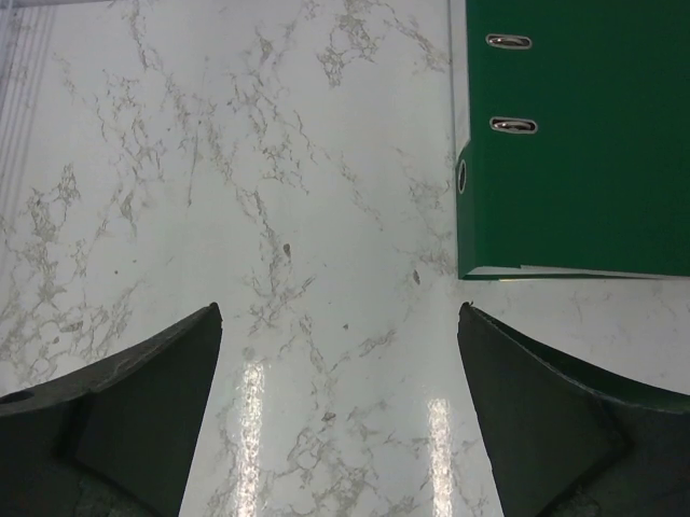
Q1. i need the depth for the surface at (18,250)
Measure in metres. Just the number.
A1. 0.462

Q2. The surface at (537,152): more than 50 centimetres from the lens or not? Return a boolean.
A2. false

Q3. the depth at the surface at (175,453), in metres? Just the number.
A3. 0.110

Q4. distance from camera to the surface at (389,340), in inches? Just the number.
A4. 15.2

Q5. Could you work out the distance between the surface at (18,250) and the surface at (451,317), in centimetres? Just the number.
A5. 46.8

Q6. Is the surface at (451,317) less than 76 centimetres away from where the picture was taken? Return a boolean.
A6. true

